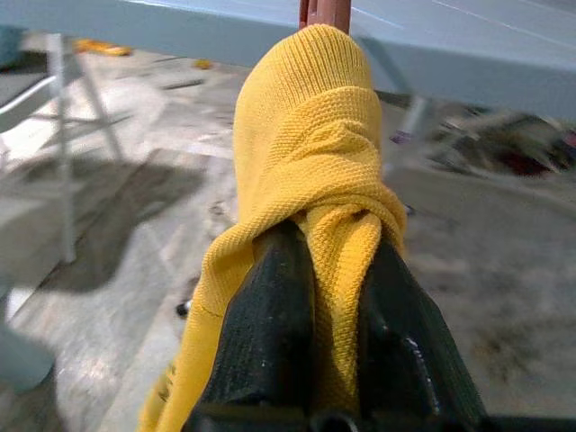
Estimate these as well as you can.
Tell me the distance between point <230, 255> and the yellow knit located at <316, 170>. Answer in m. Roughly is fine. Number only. 0.03
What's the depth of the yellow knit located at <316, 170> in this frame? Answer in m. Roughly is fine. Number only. 0.08
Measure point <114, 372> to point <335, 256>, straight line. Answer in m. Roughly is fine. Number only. 0.88
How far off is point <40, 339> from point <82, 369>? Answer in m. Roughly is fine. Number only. 0.13
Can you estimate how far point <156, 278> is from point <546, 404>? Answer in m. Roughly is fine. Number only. 0.97
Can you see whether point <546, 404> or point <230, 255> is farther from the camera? point <546, 404>
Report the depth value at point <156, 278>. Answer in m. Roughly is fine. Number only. 0.95
